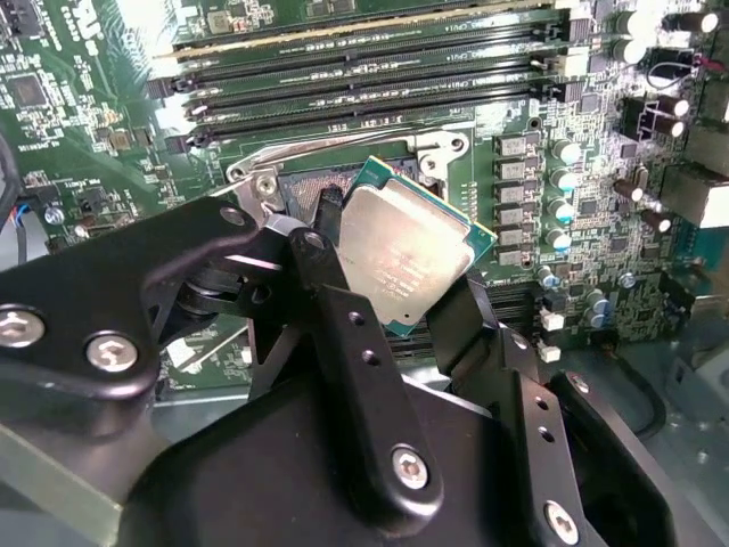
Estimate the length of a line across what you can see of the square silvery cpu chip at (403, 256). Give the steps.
Real size ≈ 4.2 cm
Endpoints: (340, 215), (449, 286)
Size in the image = sqrt((449 - 340)^2 + (286 - 215)^2) = 130 px
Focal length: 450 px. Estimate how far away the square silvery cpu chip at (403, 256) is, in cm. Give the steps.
Depth = focal length * real size / size in the image = 450 * 4.2 / 130 = 14.5 cm
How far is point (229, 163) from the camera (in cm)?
19.2
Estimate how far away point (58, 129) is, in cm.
18.4
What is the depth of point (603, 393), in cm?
21.6
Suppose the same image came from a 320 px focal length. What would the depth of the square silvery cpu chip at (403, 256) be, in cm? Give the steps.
Depth = focal length * real size / size in the image = 320 * 4.2 / 130 = 10.3 cm
